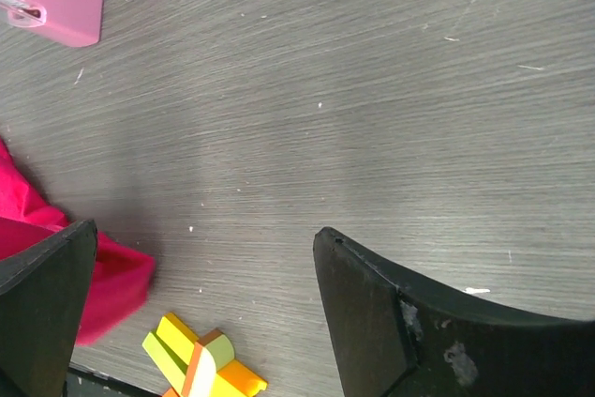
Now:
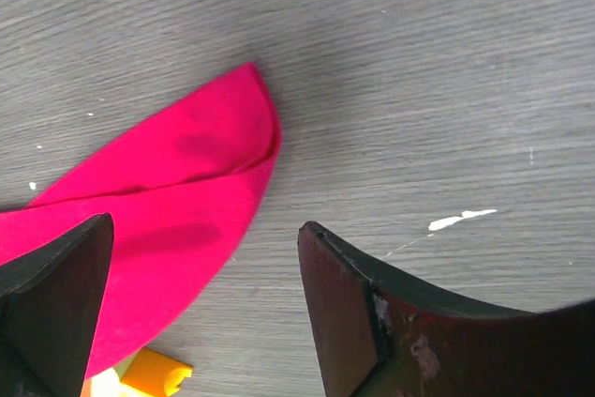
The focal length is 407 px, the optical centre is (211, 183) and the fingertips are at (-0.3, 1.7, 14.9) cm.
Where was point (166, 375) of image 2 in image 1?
[247, 381]
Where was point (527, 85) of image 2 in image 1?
[503, 211]
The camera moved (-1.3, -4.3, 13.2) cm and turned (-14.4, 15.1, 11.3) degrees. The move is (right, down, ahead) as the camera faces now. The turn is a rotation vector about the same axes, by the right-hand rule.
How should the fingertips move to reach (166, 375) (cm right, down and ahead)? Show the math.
Same point in image 1: (247, 381)
Lens distortion: small
Without the rotation = (247, 381) rotated by (14.4, -15.1, -11.3) degrees = (166, 267)
Parallax in y = 267 − 375 = -108 px
Pixels from centre = 267 − 183 = 84 px
Depth = (focal length × move down − pixels from centre × move ahead) / parallax = (407 × (-4.3) − 84 × 13.2) / (-108) = (-1750.1 − 1108.8) / (-108) = -2858.9 / (-108) = 26.5 cm
Right of the camera = (x − centre x) × depth / focal length = (166 − 211) × 26.5 / 407 = -2.9 cm
Down from the camera = (y − centre y) × depth / focal length = (375 − 183) × 26.5 / 407 = 12.5 cm
Offset = (right, down, depth) − fingertips = (-2.9, 12.5, 26.5) − (-0.3, 1.7, 14.9) = (-2.6, 10.8, 11.6) cm
Between the fingers? no
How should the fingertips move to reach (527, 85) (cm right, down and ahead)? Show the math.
Same point in image 1: (503, 211)
Lens distortion: small
Without the rotation = (503, 211) rotated by (14.4, -15.1, -11.3) degrees = (360, 69)
Parallax in x = 360 − 527 = -167 px
Pixels from centre = 360 − 211 = 149 px
Depth = (focal length × move right − pixels from centre × move ahead) / parallax = (407 × (-1.3) − 149 × 13.2) / (-167) = (-529.1 − 1966.8) / (-167) = -2495.9 / (-167) = 14.9 cm
Right of the camera ≈ 11.7 cm
Down from the camera ≈ -3.7 cm
Offset = (right, down, depth) − fingertips = (11.7, -3.7, 14.9) − (-0.3, 1.7, 14.9) = (12.0, -5.4, 0.0) cm
Between the fingers? no
